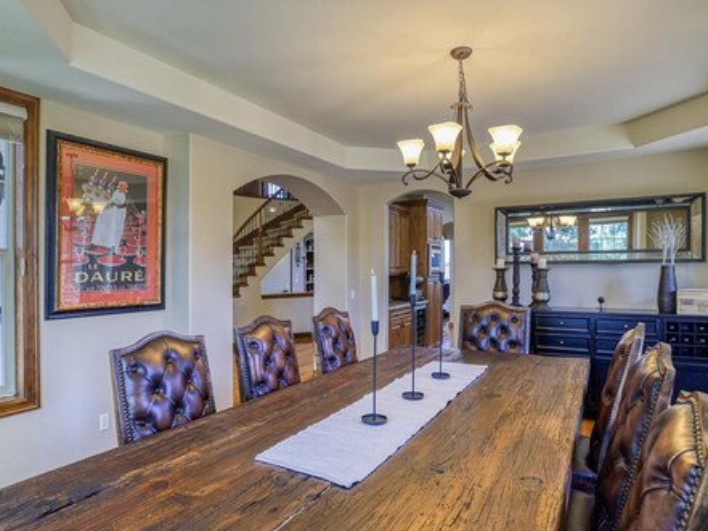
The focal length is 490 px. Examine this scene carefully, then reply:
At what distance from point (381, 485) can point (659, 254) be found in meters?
4.15

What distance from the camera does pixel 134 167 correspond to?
345 cm

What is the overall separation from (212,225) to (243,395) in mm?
1824

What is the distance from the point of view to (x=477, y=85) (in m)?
3.31

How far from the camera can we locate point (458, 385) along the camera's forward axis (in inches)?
92.7

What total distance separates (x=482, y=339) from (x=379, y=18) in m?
2.23

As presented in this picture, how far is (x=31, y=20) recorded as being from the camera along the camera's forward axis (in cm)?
201

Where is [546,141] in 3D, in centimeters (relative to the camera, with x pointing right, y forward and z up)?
(172, 451, 110)

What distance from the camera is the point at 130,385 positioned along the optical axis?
178cm

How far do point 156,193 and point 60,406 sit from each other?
1605 millimetres

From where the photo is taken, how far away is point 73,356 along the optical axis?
10.0 ft

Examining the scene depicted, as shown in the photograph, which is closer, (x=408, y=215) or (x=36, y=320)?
(x=36, y=320)

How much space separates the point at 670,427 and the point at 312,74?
9.17 feet

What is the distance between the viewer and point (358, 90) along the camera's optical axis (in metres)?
3.40

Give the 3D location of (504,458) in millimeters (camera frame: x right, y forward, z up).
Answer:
(453, 1465, -584)

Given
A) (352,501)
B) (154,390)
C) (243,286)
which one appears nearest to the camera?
(352,501)

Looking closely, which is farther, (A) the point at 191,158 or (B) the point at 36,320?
(A) the point at 191,158

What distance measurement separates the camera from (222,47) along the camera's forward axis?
2.75m

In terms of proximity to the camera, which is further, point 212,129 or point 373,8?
point 212,129

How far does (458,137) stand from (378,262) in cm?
312

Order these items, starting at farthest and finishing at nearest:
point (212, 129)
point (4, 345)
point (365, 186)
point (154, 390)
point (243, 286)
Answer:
point (243, 286) > point (365, 186) > point (212, 129) > point (4, 345) > point (154, 390)

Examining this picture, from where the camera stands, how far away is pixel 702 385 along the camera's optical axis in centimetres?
389

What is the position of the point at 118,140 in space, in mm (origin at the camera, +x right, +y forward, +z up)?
(-1636, 3372, 859)
